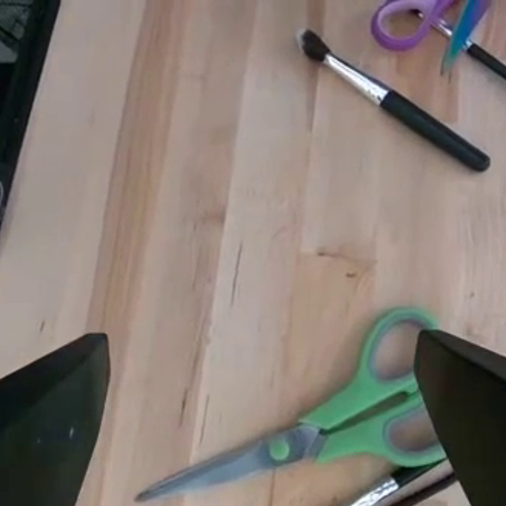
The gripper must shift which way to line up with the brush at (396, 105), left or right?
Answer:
Right
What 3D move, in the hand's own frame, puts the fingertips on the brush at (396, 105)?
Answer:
Right 8.8cm, up 4.5cm, forward 21.9cm
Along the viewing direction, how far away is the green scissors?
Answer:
25.4cm
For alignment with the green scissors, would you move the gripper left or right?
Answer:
Right
